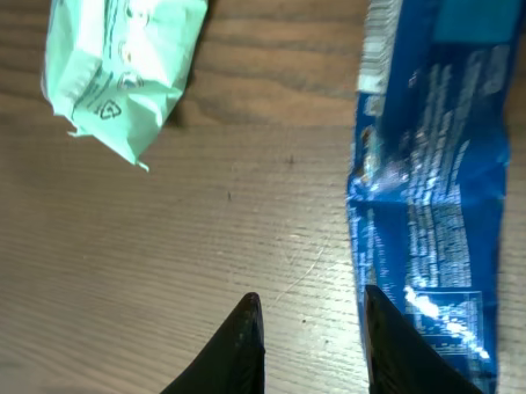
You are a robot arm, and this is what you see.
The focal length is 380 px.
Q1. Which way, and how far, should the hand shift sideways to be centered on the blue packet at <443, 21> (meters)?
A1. Right 0.042 meters.

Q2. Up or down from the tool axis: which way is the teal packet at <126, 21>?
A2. Up.

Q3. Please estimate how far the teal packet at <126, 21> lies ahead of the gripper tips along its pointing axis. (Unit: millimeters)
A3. 92 millimeters.

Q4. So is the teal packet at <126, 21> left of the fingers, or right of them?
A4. Left.

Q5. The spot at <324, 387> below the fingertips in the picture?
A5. Yes.

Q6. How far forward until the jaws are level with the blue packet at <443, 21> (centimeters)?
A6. 5.0 centimeters.

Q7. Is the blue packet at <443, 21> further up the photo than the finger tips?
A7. Yes.

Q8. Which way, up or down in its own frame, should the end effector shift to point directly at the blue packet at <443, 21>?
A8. Up.

